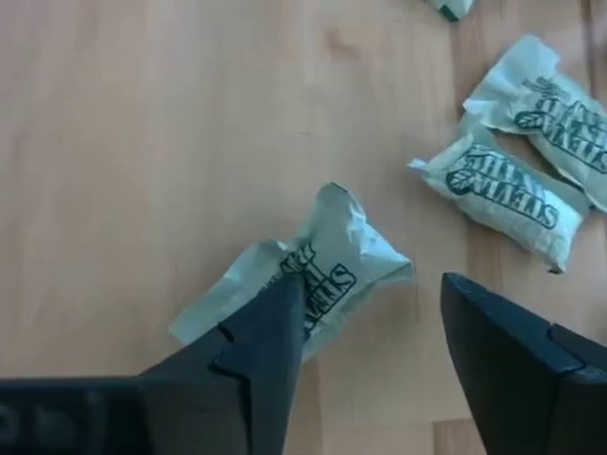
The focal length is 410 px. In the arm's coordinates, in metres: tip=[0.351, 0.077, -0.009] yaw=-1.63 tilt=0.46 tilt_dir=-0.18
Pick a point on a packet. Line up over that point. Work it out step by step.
Packet: at (307, 285)
Going straight down, the gripper lands at: (379, 295)
Gap right in the image: about -0.019 m
Gap up in the image: about 0.003 m
Image right, in the arm's axes = (cos(yaw), sin(yaw)) = (cos(-1.63), sin(-1.63)) = (-0.059, -0.998)
Image up, in the arm's axes = (-sin(yaw), cos(yaw)) = (0.998, -0.059)
Move = gap right * image right + gap up * image up = -0.019 * (-0.059, -0.998) + 0.003 * (0.998, -0.059) = (0.004, 0.019) m
Target = tip + move = (0.351, 0.077) + (0.004, 0.019) = (0.355, 0.096) m
Distance to move = sqrt(0.004^2 + 0.019^2) = 0.019 m
Lined up to begin with (within 0.02 m)? 0.019 < 0.02, so yes
